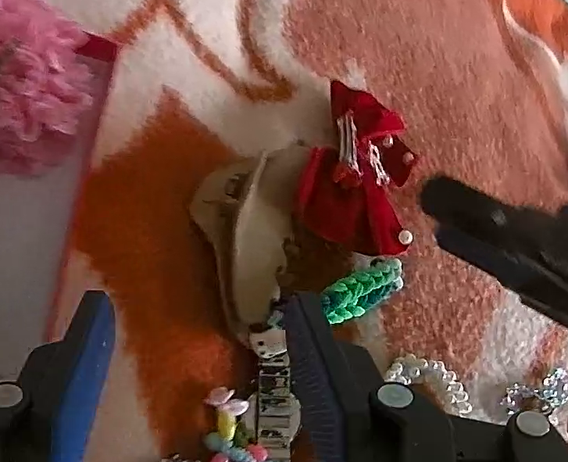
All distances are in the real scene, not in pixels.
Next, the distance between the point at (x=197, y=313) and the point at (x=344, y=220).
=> 8.3 cm.
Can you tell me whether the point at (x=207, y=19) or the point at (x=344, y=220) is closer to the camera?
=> The point at (x=344, y=220).
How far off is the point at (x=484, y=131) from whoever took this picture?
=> 35.2 cm.
